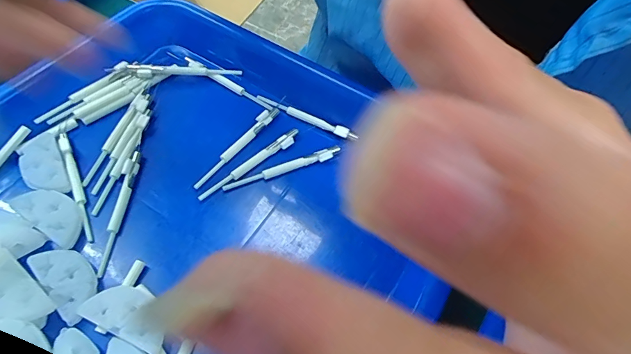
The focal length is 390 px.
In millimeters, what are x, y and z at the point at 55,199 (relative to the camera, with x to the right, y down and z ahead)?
(-130, 11, 197)

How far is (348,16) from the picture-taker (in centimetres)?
20.6

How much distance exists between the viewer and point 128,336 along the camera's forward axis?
163mm

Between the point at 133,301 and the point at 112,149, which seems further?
the point at 112,149

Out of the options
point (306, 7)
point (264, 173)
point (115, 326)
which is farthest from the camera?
point (306, 7)

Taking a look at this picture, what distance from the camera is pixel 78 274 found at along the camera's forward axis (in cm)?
18.0

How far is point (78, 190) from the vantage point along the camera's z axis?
0.677 feet

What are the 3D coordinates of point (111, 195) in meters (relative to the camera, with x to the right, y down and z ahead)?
(-0.109, 0.010, 0.209)

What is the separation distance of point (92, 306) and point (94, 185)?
6.9cm

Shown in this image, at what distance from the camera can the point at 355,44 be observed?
0.213 meters

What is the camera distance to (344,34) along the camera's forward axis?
0.215 m

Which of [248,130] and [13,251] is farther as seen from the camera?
[248,130]

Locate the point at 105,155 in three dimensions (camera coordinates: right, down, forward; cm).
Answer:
(-11.8, -1.2, 22.0)

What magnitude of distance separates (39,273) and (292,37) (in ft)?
4.129

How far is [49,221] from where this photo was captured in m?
0.192

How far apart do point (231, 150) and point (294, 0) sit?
4.340 feet

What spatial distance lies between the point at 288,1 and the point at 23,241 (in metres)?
1.370

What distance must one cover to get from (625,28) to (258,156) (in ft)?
0.554

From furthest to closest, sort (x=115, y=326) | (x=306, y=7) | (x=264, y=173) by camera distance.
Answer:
(x=306, y=7)
(x=264, y=173)
(x=115, y=326)

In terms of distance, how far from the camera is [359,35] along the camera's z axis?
8.15 inches

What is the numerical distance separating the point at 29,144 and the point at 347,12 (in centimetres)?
18.4

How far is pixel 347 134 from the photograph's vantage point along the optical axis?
0.775ft
